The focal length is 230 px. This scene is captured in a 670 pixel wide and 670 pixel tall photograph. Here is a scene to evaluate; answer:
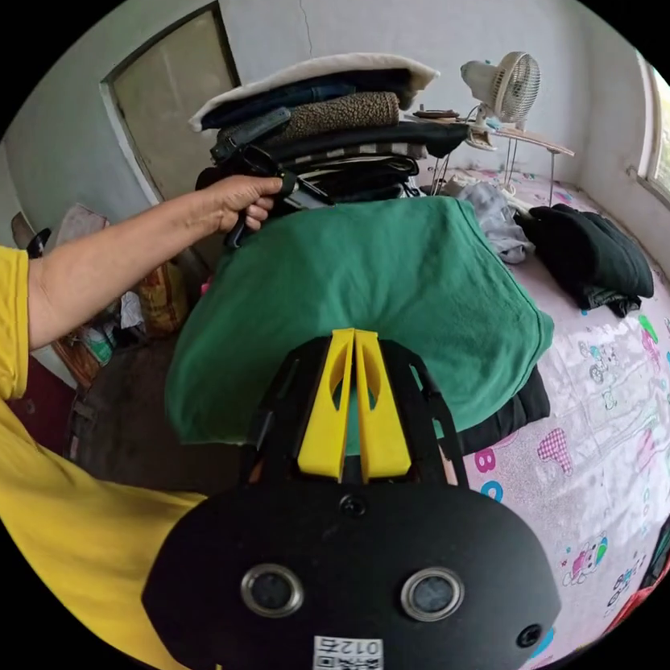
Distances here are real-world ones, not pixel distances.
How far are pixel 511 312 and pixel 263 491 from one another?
0.216m

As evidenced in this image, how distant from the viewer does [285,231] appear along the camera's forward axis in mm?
257

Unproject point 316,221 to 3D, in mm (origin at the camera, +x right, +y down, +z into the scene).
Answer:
(-24, -139, 260)

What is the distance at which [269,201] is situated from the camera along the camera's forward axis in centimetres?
26.0

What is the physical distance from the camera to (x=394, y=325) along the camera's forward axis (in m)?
0.184

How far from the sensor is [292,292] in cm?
20.8

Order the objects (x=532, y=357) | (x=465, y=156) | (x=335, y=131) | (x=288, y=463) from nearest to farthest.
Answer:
1. (x=288, y=463)
2. (x=532, y=357)
3. (x=335, y=131)
4. (x=465, y=156)

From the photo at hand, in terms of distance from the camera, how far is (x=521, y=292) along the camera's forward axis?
0.554ft

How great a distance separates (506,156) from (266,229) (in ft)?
5.897

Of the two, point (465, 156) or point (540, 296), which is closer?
point (540, 296)

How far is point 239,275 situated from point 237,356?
0.338ft

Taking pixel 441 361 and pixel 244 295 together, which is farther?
pixel 244 295

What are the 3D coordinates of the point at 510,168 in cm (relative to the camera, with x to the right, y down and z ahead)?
(123.1, -118.1, 104.0)

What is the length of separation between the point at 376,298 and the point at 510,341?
0.123 meters

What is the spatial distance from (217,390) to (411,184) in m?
0.482

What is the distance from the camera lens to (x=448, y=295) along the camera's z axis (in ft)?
0.619

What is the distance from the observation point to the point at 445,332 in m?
0.170

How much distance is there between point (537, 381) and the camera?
1.097 ft

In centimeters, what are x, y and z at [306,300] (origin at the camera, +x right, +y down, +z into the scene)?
(-2.6, -3.0, 20.0)

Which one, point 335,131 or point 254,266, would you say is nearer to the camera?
point 254,266

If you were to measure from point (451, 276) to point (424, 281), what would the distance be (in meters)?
0.029

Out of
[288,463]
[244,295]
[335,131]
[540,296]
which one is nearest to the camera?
[288,463]

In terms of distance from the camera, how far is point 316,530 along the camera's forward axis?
4.0 centimetres
